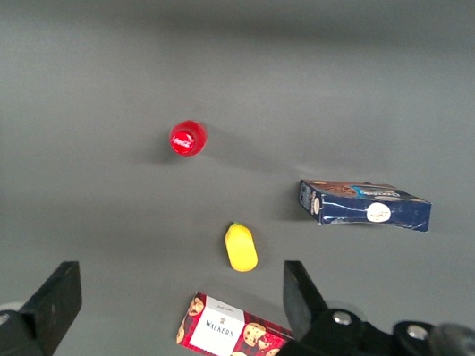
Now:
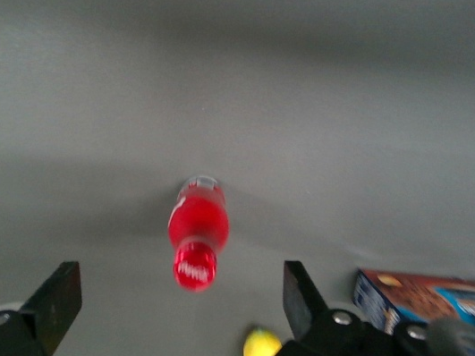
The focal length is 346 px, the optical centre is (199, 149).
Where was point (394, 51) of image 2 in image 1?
[315, 31]
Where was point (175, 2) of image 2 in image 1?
[170, 6]
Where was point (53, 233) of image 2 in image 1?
[94, 163]
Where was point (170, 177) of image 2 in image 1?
[171, 121]
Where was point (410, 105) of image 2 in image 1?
[328, 67]
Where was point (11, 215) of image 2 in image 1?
[66, 152]
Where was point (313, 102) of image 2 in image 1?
[263, 67]
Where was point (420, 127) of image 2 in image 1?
[336, 81]
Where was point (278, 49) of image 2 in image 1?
[238, 33]
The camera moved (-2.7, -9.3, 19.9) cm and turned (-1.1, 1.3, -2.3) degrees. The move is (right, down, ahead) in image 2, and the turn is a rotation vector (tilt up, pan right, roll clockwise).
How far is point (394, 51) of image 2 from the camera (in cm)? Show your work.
In image 1: (315, 31)
Lens distortion: small
Without the rotation = (315, 31) rotated by (1.1, -1.3, 2.3) degrees = (312, 29)
Shift in x = 312 − 394 = -82 px
Pixels from centre = 312 − 199 = 113 px
Depth = (focal length × move right − pixels from centre × move ahead) / shift = (346 × (-2.7) − 113 × 19.9) / (-82) = (-934.2 − 2248.7) / (-82) = -3182.9 / (-82) = 38.8 cm
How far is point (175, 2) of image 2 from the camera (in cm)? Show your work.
In image 1: (170, 6)
Lens distortion: small
Without the rotation = (170, 6) rotated by (1.1, -1.3, 2.3) degrees = (168, -3)
Shift in x = 168 − 175 = -7 px, too small to triangulate
Depth ≈ 37.3 cm
